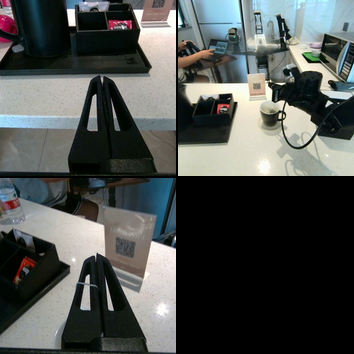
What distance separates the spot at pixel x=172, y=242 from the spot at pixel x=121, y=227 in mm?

About 902 mm.

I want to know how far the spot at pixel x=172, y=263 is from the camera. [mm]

About 395 mm.

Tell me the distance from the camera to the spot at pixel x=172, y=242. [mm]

About 1057 mm.

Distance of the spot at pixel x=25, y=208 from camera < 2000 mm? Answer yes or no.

Yes.

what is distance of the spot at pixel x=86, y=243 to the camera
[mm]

About 491 mm.

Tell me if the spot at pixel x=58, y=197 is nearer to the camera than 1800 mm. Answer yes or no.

Yes.

